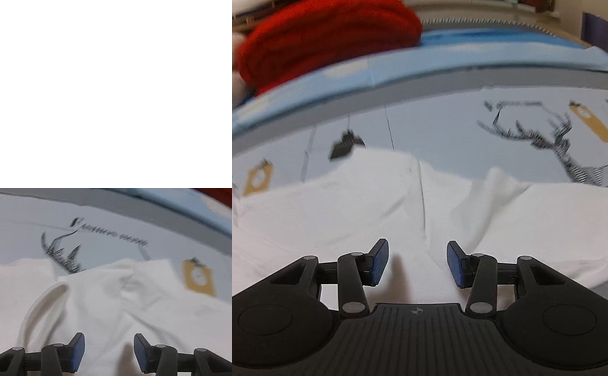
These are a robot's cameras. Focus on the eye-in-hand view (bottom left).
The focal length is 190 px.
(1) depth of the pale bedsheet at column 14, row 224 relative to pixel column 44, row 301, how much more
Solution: 94 mm
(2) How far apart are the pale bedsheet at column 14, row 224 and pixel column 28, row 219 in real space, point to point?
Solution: 25 mm
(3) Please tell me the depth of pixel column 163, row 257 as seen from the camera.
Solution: 287 mm
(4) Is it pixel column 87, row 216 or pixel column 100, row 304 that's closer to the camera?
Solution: Pixel column 100, row 304
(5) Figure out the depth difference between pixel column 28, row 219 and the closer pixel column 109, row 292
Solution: 72 mm
